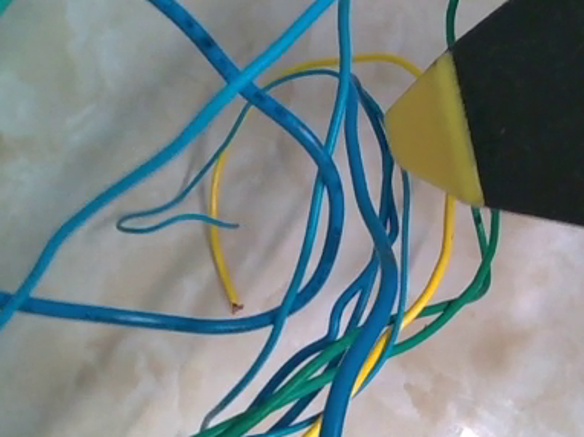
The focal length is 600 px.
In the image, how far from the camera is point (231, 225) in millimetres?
239

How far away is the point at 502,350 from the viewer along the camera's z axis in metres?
0.247

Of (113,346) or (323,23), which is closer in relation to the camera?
(113,346)

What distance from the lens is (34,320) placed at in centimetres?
20.8

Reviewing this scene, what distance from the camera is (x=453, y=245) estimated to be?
26.0 cm

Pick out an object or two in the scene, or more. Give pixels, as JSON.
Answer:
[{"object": "cables", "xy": [358, 343]}]

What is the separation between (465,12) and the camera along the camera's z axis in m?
0.314

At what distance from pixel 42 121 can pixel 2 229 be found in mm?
46

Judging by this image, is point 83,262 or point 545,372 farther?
point 545,372

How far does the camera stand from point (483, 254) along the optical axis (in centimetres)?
26.0

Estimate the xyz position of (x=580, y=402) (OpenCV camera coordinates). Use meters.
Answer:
(0.123, 0.079, 0.246)

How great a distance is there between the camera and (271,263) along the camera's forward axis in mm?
237

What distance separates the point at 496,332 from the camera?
24.9 cm

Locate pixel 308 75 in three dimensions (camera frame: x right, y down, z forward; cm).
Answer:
(0.8, -6.4, 27.4)

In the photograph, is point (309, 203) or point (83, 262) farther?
point (309, 203)

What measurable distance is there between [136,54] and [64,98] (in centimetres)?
3.6

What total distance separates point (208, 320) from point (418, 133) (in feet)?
0.374
